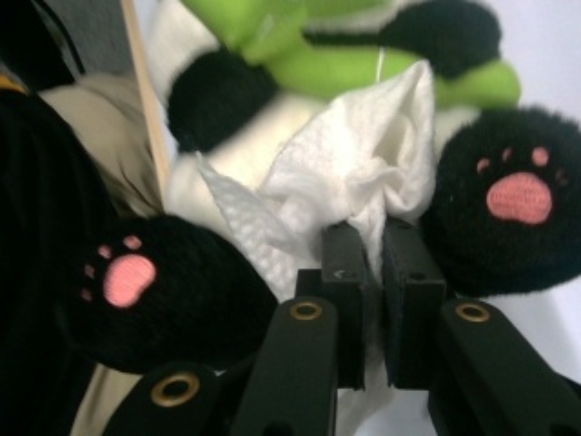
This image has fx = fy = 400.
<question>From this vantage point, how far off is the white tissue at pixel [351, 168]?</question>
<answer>3.8 inches.</answer>
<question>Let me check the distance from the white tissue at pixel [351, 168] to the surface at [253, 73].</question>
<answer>2.3 inches.</answer>
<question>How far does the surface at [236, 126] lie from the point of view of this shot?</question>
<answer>4.7 inches.</answer>
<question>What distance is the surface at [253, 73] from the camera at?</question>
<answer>5.2 inches.</answer>
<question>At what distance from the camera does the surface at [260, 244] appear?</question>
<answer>4.0 inches.</answer>
